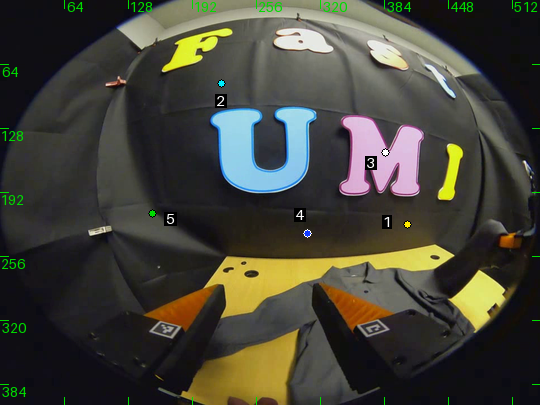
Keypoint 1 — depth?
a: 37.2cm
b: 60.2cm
b
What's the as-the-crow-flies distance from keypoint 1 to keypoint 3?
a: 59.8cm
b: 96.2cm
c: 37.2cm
c
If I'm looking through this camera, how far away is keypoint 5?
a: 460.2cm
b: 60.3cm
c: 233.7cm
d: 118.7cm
b
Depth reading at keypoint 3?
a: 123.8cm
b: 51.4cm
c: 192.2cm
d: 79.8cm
b
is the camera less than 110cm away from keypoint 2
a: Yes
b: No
a
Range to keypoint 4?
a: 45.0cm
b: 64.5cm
b
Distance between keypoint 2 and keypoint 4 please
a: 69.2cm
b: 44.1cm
a
